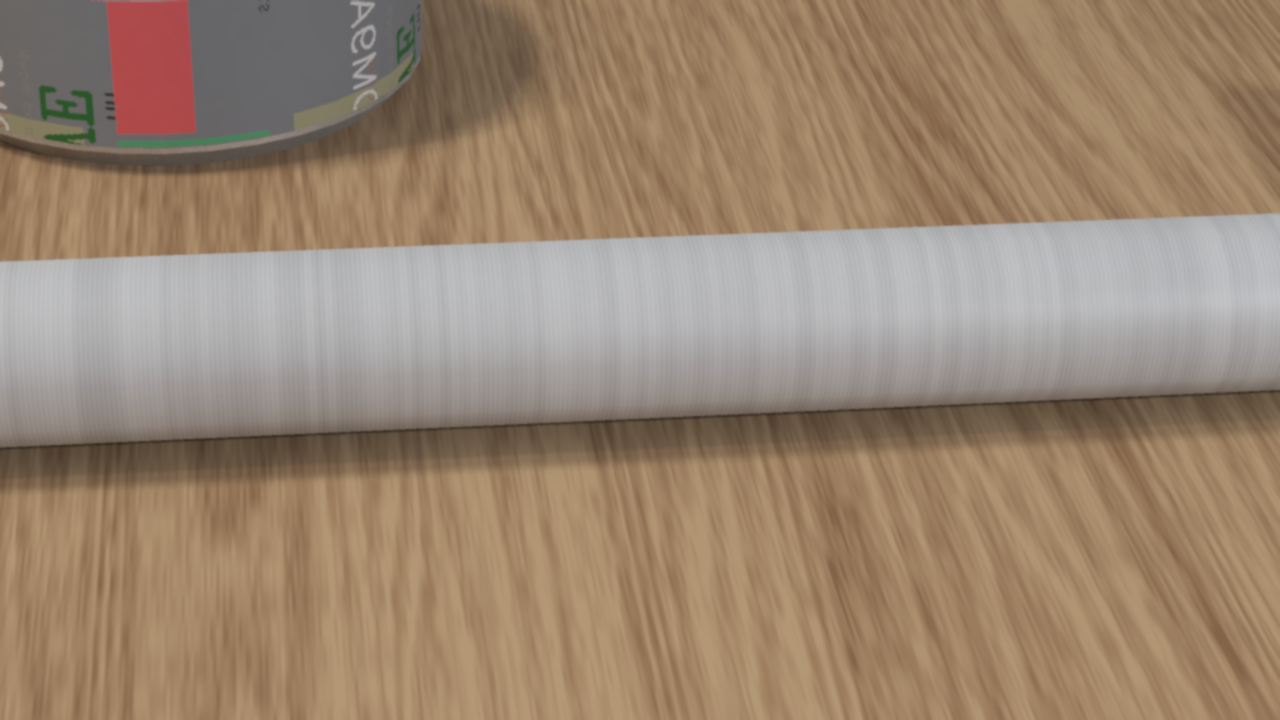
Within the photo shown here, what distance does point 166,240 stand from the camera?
44.3cm

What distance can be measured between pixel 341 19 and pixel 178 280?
0.099 m

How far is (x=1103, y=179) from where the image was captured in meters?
0.468

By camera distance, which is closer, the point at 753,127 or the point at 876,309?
the point at 876,309

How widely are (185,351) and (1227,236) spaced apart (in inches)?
5.57

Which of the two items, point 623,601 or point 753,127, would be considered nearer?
point 623,601

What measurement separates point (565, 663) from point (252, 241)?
122 millimetres

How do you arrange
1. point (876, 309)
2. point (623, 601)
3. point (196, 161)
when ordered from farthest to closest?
point (196, 161), point (876, 309), point (623, 601)

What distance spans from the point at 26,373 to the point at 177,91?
0.095 meters

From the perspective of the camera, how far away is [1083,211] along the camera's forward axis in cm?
45.8

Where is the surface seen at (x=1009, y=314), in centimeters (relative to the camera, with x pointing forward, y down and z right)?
(38.7, -0.6, 4.9)

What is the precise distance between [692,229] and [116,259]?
103 millimetres

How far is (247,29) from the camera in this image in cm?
45.5

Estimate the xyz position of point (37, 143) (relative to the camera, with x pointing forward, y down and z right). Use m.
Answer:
(0.464, -0.035, -0.097)

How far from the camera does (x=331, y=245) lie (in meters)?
0.443

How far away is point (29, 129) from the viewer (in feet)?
1.519

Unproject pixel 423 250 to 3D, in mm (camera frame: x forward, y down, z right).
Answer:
(386, -15, -29)

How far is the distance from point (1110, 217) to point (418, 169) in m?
0.111

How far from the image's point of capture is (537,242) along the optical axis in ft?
1.277

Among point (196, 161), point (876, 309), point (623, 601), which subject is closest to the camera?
point (623, 601)

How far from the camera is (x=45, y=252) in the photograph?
0.439 meters

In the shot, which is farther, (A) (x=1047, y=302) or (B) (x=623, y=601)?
(A) (x=1047, y=302)

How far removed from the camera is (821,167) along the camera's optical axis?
1.544 ft
